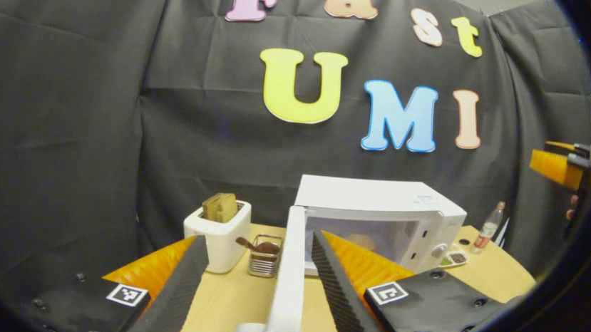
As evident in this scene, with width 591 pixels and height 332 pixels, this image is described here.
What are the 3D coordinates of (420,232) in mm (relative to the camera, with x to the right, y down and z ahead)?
(313, 197, 486)

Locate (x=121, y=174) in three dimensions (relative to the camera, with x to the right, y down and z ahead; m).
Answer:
(-0.641, 0.064, 0.673)

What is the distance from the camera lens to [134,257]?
748mm

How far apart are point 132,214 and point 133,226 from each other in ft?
0.222

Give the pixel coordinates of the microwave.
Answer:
(380, 224)

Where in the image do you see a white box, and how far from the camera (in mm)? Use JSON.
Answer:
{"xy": [218, 234], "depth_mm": 484}

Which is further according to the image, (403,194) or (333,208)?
(403,194)

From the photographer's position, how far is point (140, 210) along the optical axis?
841 millimetres

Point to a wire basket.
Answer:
(265, 258)

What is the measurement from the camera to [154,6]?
0.621m

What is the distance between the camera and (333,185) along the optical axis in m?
0.662

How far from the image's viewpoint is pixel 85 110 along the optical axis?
46.6cm

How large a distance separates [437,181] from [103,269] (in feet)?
4.814

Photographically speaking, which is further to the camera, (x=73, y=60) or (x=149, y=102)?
(x=149, y=102)

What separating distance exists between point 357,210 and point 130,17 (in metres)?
1.069

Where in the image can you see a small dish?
[453, 258]

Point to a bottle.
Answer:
(489, 225)

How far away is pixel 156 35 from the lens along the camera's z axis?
700mm

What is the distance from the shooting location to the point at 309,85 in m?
0.846

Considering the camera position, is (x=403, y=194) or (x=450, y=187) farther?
(x=450, y=187)

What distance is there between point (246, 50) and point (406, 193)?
2.715 ft

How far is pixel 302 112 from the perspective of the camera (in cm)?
83.8
